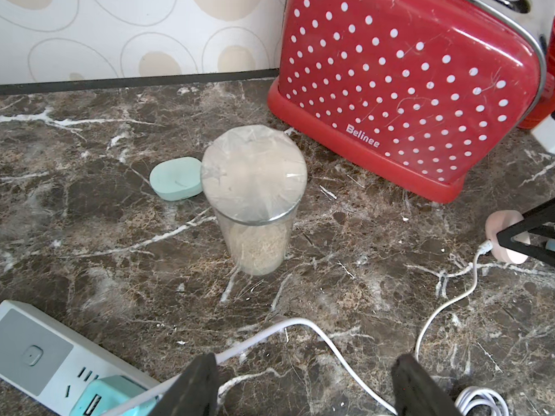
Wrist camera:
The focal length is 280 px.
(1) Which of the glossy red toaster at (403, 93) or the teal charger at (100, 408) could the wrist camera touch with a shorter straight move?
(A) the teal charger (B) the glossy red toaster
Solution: A
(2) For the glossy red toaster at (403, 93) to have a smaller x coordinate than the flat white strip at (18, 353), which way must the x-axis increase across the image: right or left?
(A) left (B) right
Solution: A
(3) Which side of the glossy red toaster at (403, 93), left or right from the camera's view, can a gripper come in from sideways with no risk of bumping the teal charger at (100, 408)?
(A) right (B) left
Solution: A
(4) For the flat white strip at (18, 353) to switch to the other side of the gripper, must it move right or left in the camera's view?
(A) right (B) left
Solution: A
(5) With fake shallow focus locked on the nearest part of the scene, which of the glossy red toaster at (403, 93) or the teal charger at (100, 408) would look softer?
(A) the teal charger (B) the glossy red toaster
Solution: B
